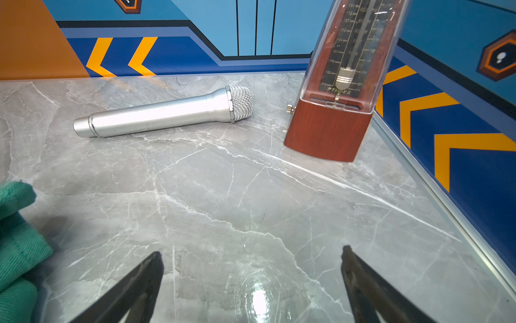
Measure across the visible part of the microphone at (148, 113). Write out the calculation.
Real span ≈ 23.2 cm
Opposite edges: (73, 122), (251, 101)
Span in pixels = √((251 − 73)² + (122 − 101)²) = 179 px
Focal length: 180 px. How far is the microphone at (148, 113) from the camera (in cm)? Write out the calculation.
Depth = focal length × real span ÷ span in pixels = 180 × 23.2 ÷ 179 = 23.3 cm
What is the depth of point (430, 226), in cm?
18.7
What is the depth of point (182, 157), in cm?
23.6
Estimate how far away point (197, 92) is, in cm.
33.0
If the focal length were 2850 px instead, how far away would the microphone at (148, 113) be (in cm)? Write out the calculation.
Depth = focal length × real span ÷ span in pixels = 2850 × 23.2 ÷ 179 = 369.4 cm
